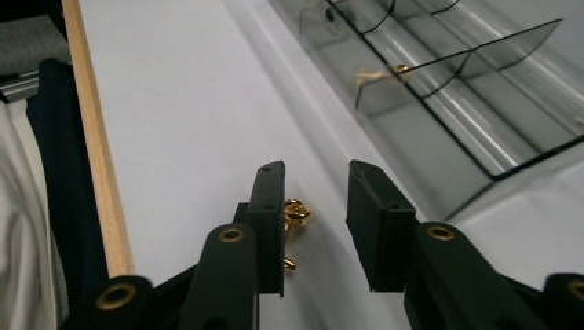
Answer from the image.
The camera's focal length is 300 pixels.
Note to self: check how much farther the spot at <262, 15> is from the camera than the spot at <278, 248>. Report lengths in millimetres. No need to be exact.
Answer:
about 127 millimetres
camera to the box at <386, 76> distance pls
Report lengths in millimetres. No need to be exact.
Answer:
about 106 millimetres
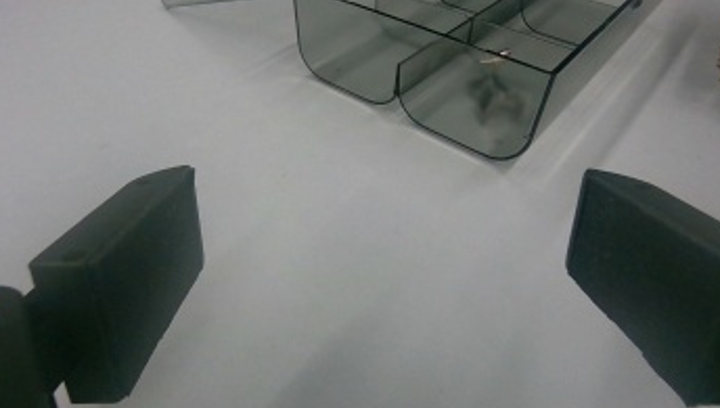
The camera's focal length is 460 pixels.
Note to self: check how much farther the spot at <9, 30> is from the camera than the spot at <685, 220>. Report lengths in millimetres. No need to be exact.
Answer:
about 202 millimetres
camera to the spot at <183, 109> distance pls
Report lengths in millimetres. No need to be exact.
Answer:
about 209 millimetres
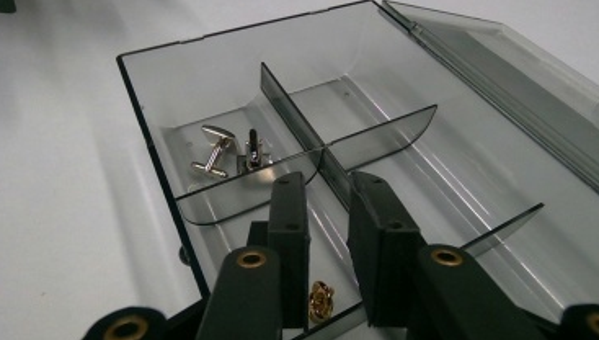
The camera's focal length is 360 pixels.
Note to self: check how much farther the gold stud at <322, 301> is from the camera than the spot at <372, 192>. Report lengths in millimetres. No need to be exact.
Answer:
about 35 millimetres
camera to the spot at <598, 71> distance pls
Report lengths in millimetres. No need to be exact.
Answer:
about 232 millimetres
